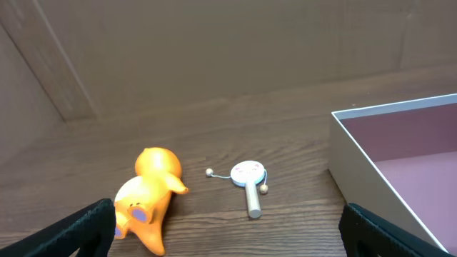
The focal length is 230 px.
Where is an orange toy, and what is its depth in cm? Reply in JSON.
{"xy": [141, 200], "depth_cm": 24.3}
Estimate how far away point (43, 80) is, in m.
0.596
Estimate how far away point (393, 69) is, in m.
0.566
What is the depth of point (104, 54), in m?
0.558
